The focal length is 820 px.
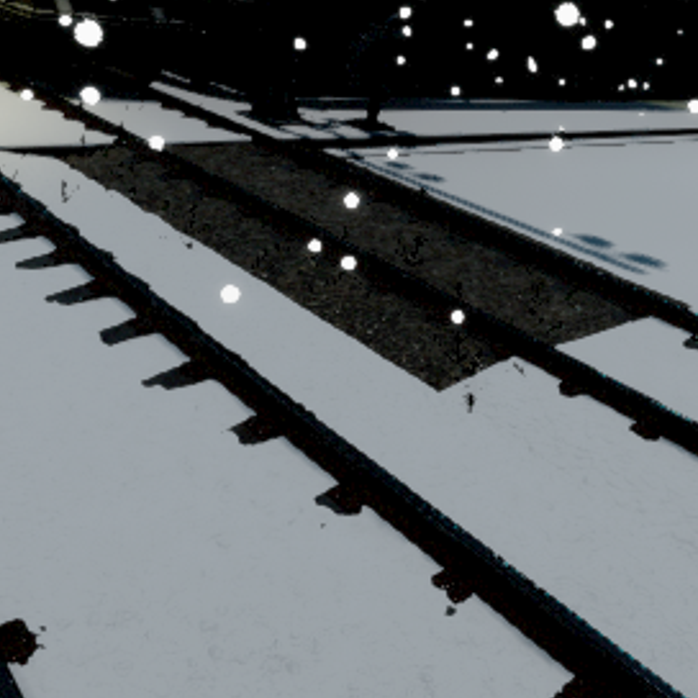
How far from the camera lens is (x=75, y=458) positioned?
5.10m

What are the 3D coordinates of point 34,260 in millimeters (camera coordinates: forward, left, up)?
(7577, 2769, 855)

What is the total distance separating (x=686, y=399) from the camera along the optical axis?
22.2 ft

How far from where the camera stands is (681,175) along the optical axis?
53.1 feet

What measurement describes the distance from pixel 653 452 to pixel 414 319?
2.51m

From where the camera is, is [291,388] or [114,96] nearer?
[291,388]

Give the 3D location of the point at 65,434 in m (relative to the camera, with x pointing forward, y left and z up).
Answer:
(5.32, 1.67, -0.45)

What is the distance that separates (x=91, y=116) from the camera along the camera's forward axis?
12.4 m

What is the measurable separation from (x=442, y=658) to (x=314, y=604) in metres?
0.65

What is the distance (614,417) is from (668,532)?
121cm

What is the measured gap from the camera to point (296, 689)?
3828 mm

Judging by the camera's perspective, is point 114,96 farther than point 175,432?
Yes

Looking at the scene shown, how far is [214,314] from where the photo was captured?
23.0 ft

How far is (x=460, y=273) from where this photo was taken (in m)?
8.88

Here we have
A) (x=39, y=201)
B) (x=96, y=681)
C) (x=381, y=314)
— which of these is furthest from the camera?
(x=39, y=201)

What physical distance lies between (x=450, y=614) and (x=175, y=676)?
4.20 feet

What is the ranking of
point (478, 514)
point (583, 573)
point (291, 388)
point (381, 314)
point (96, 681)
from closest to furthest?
1. point (96, 681)
2. point (583, 573)
3. point (478, 514)
4. point (291, 388)
5. point (381, 314)

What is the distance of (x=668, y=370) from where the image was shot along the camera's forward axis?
23.6 feet

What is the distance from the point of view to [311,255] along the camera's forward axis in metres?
8.73

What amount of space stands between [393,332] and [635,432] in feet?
7.43

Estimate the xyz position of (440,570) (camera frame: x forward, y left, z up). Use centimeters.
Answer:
(452, -49, -108)

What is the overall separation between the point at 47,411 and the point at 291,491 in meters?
1.67

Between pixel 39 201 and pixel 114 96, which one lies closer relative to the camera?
pixel 39 201
